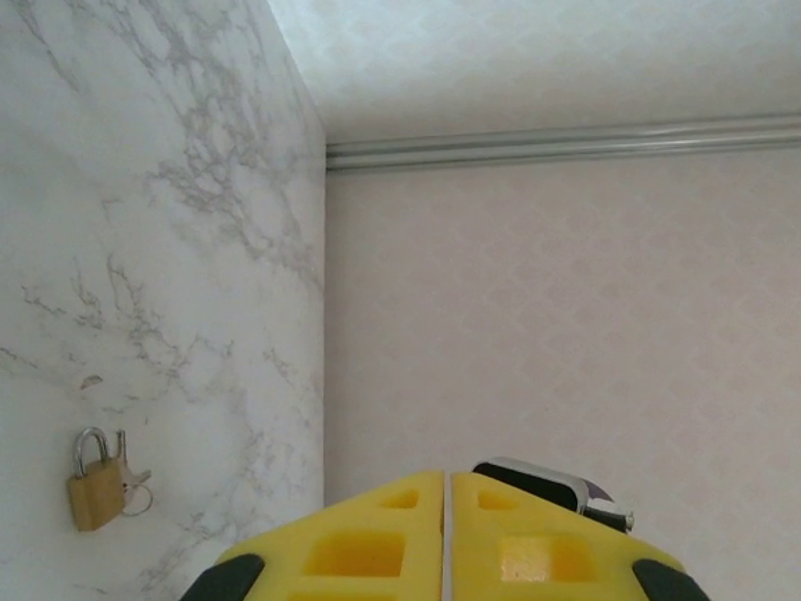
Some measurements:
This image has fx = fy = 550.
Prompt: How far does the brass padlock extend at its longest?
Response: approximately 0.043 m

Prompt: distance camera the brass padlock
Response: approximately 0.235 m

